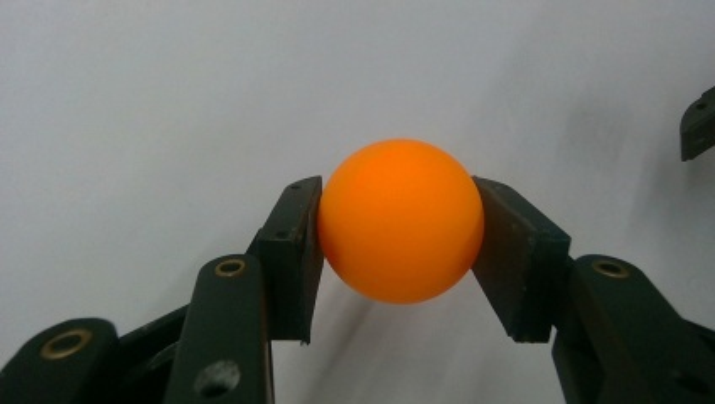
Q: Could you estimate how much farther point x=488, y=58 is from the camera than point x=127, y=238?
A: 7 cm
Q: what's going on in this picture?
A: a dark gripper is holding a smooth orange ball between its two fingers in front of a plain pale grey surface.
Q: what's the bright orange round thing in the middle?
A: it's a plain orange ball, like a ping pong ball.
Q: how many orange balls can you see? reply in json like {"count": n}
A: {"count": 1}
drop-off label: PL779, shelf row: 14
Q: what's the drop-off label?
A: the drop-off label is PL779.
